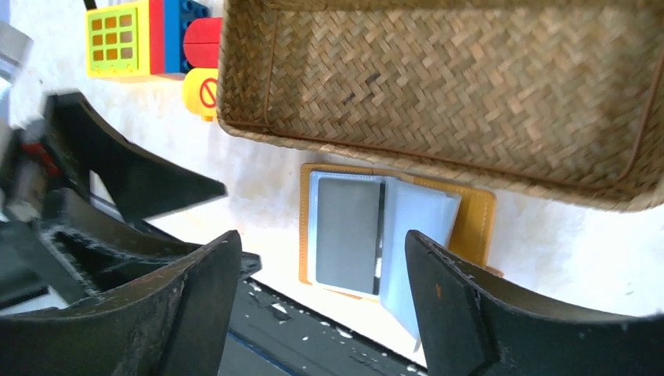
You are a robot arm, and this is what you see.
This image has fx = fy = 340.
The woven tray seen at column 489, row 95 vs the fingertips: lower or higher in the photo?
higher
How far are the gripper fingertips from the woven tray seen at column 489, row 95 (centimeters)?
14.5
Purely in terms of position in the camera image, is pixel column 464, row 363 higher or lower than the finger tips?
lower
